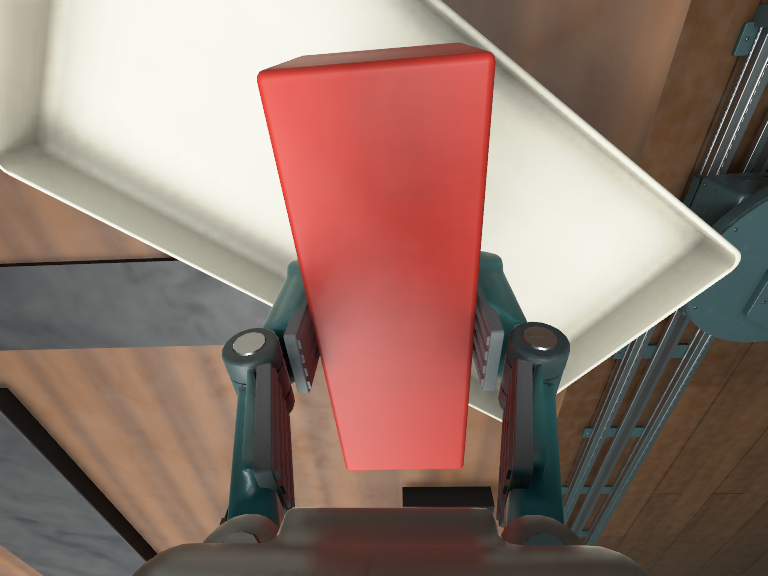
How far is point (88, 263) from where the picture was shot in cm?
27.2

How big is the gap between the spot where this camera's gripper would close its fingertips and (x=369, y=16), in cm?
13.9

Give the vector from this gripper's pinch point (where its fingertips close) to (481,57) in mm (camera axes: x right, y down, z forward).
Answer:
(16, -51, -59)

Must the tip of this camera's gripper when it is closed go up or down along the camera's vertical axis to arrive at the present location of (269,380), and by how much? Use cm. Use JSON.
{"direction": "down", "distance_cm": 1.7}

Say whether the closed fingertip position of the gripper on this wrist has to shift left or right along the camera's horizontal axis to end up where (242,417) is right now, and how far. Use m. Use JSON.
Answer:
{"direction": "left", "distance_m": 0.038}

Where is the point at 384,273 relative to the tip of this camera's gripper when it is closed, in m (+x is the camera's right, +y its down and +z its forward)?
(-0.003, -0.009, -0.030)

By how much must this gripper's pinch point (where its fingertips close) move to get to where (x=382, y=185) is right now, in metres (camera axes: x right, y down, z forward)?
(-0.004, -0.030, -0.044)

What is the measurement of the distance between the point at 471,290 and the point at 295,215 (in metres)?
0.052

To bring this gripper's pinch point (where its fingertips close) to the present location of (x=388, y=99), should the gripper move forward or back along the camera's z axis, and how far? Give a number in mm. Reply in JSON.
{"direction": "back", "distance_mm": 55}

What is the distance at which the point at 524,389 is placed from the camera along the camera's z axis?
87 millimetres

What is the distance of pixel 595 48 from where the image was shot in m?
0.196

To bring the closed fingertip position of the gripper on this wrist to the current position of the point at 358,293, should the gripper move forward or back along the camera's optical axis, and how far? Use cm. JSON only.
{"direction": "back", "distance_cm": 2.6}

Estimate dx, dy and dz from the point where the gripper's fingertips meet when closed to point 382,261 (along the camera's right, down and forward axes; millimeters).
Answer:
(-4, -12, -32)

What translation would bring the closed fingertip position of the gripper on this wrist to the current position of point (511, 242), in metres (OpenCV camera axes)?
(0.076, -0.034, 0.105)

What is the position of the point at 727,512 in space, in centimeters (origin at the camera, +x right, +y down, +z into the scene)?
(170.7, 111.6, 191.1)

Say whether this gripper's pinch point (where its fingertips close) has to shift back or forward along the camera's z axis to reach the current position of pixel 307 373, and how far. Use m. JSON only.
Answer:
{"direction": "back", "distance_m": 0.022}

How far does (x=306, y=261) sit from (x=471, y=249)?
44 millimetres

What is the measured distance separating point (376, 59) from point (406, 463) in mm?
144

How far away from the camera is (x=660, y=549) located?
7.086 feet

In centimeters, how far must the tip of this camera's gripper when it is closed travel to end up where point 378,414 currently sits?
4.2
